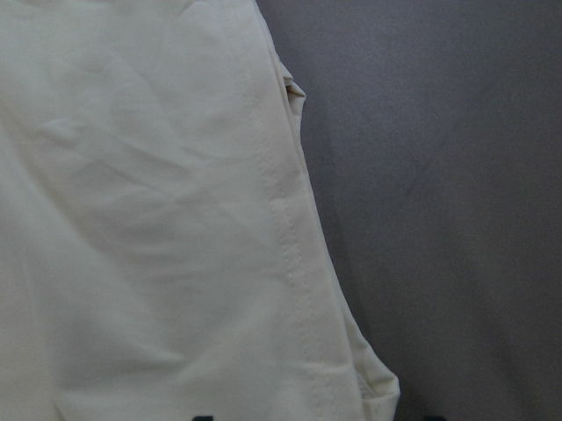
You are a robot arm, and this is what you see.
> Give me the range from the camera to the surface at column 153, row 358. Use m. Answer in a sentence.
In camera coordinates, the surface at column 153, row 358 has a depth of 0.177 m.
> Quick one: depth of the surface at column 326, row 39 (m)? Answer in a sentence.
In this image, the depth of the surface at column 326, row 39 is roughly 0.237 m.
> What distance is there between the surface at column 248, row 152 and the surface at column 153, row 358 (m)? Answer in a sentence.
The surface at column 153, row 358 lies at a distance from the surface at column 248, row 152 of about 0.108 m.
